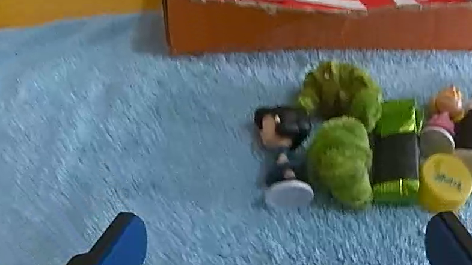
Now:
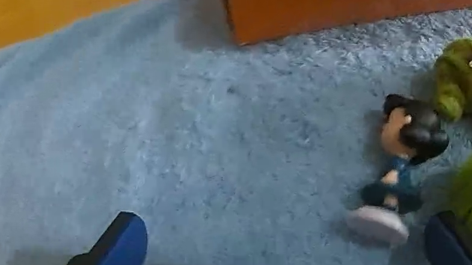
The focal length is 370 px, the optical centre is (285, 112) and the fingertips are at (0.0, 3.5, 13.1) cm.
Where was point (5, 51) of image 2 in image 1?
out of view
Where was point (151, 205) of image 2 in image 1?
[85, 147]
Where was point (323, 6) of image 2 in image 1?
[233, 33]
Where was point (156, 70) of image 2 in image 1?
[109, 62]
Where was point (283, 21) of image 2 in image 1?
[205, 41]
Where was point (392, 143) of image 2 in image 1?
[270, 135]
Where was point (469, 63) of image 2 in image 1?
[324, 75]
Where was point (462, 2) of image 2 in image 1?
[349, 43]
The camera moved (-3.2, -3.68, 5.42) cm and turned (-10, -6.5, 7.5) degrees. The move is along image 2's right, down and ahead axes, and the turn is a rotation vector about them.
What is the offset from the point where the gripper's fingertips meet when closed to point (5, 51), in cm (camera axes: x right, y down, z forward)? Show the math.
In image 1: out of view, so can't triangulate
Depth ≈ 18.5 cm
Right of the camera ≈ -18.0 cm
Down from the camera ≈ -3.9 cm
From the fingertips = (right, down, depth) - fingertips = (-18.0, -3.9, 18.5) - (0.0, 3.5, 13.1) = (-18.0, -7.4, 5.4) cm
Between the fingers? no
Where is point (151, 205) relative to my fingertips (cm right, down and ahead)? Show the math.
In image 1: (85, 147)
Lens distortion: significant, but it mostly cancels in the depth
Without the rotation = (85, 147) rotated by (10, 6.5, -7.5) degrees = (139, 104)
Parallax in y = 104 - 205 = -101 px
Pixels from centre = 104 - 112 = -8 px
Depth = (focal length × move down - pixels from centre × move ahead) / parallax = (370 × (-3.68) - (-8) × 5.42) / (-101) = (-1361.6 - (-43.36)) / (-101) = -1318.24 / (-101) = 13.1 cm
Right of the camera ≈ -5.1 cm
Down from the camera ≈ 3.5 cm
From the fingertips = (right, down, depth) - fingertips = (-5.1, 3.5, 13.1) - (0.0, 3.5, 13.1) = (-5.1, 0.0, 0.0) cm
Between the fingers? no
